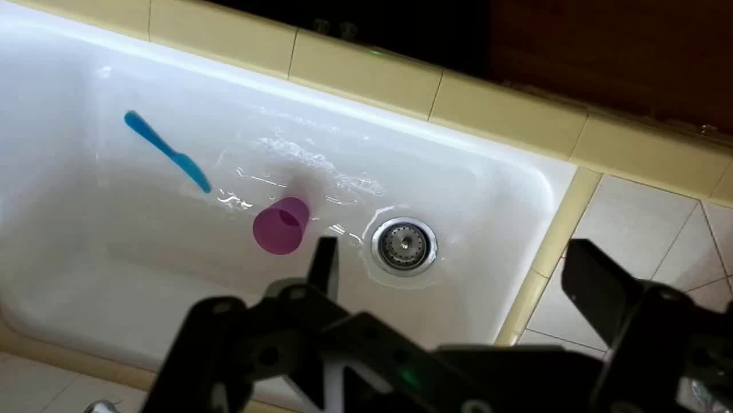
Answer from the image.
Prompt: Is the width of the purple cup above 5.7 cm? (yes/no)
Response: Yes.

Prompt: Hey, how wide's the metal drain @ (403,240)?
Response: 11.0 cm.

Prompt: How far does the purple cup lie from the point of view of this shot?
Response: 67.7 cm.

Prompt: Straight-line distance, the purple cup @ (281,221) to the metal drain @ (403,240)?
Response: 20.7 cm.

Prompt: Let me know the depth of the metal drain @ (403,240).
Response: 71.9 cm.

